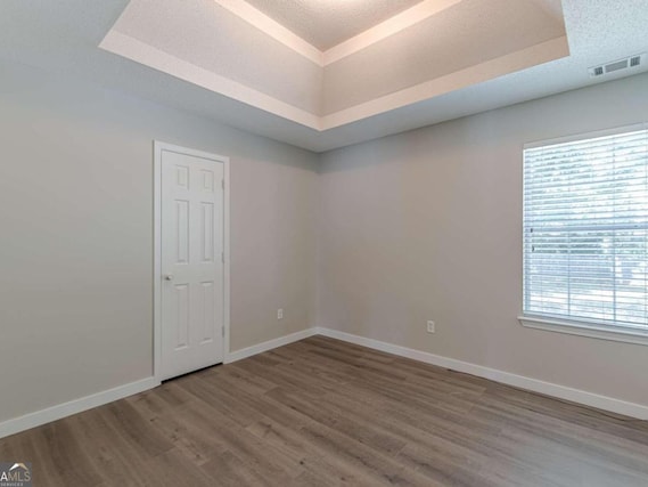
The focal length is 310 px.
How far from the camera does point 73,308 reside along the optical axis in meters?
2.44

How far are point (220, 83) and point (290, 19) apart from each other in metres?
0.80

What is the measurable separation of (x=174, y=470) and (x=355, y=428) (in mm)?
1180

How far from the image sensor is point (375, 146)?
3864 millimetres

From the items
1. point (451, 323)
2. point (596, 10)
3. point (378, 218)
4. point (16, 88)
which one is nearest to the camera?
point (596, 10)

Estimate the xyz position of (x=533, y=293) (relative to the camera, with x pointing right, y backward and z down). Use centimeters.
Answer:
(188, -279, 45)

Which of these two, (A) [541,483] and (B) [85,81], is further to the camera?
(B) [85,81]

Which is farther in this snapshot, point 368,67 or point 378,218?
point 378,218

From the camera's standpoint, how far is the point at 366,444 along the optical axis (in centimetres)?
206

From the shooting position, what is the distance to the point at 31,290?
2255 millimetres

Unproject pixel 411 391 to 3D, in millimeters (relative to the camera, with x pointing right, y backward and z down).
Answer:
(784, -2774, 1322)

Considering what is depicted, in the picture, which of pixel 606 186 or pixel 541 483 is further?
pixel 606 186

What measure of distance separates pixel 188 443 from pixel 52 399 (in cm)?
117

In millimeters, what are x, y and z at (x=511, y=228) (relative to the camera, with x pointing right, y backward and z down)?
(1741, -2879, -137)

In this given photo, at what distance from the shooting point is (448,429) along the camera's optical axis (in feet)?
7.26

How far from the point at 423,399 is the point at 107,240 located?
2978 mm

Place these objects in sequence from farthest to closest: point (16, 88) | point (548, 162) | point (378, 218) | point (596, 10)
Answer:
point (378, 218) → point (548, 162) → point (16, 88) → point (596, 10)

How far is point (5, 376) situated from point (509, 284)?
4.05 m

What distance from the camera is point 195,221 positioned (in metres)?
3.17

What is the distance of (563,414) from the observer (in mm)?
2389

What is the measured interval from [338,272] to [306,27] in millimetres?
2778

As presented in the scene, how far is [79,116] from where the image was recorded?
246cm

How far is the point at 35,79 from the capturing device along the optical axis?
2.27 meters
